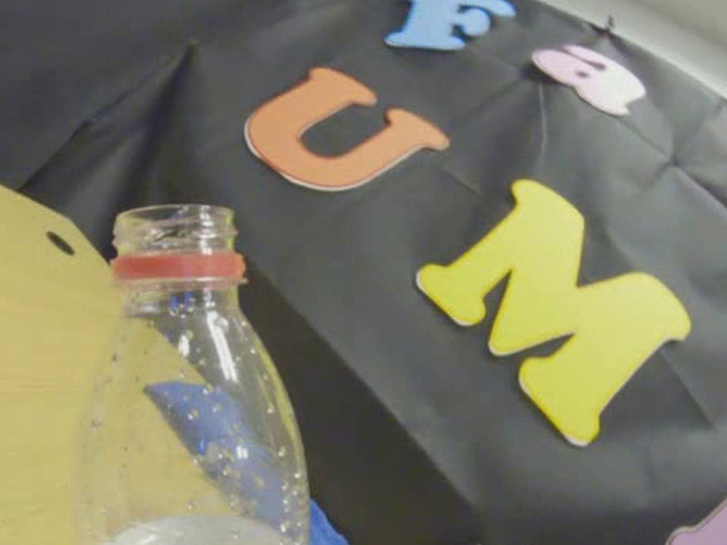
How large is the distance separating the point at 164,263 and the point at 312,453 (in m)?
0.607

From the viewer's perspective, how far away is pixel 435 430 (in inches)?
24.18

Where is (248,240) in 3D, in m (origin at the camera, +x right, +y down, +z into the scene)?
(-0.171, -0.058, 0.778)

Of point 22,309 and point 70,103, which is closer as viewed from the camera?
point 22,309

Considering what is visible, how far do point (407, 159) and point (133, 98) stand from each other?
0.486 metres

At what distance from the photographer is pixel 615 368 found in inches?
24.45

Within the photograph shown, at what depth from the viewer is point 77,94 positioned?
81.2 centimetres

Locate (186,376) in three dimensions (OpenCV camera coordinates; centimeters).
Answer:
(-3.2, 2.1, 8.7)

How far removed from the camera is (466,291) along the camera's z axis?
0.703m

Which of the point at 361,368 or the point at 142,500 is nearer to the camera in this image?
the point at 142,500

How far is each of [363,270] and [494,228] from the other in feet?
0.692

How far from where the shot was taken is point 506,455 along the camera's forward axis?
1.929 feet

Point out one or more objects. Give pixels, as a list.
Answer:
- clear water bottle [192,443]

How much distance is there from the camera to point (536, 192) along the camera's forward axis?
778mm

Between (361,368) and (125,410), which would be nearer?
(125,410)

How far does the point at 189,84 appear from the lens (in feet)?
2.809

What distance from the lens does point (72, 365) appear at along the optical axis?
14.17 inches

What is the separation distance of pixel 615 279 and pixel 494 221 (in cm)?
19.9
